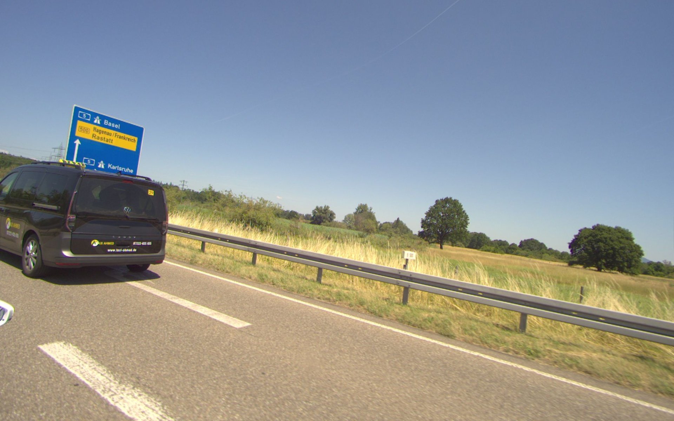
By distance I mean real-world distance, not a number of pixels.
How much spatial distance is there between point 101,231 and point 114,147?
52.9 ft

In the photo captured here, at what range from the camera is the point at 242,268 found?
26.8ft

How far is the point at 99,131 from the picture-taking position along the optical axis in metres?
17.4

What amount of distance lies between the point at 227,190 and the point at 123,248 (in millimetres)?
59710

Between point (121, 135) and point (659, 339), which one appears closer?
point (659, 339)

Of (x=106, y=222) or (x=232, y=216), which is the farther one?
(x=232, y=216)

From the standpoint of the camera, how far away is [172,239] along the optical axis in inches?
215

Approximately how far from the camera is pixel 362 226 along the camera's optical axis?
7452 cm

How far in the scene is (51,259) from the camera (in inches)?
199

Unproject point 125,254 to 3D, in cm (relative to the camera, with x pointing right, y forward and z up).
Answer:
(-303, 493, -48)

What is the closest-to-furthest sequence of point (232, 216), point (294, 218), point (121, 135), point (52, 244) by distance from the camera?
point (52, 244), point (121, 135), point (232, 216), point (294, 218)

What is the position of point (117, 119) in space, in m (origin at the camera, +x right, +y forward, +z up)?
(-11.44, 17.96, 5.00)

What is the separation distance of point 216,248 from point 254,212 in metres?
29.4

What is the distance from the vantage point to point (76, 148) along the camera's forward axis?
15.4m

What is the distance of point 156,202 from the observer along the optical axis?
614 centimetres

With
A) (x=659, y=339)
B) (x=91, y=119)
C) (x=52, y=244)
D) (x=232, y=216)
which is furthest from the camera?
(x=232, y=216)

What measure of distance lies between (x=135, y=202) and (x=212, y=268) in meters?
2.89

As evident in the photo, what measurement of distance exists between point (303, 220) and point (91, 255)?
5735 centimetres

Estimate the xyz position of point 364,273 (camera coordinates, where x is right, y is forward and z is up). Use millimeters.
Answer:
(518, 6950, -1043)

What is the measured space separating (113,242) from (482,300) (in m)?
5.70

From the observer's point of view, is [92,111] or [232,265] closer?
[232,265]

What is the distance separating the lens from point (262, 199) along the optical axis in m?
41.4

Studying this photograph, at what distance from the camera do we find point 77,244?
4.70 meters
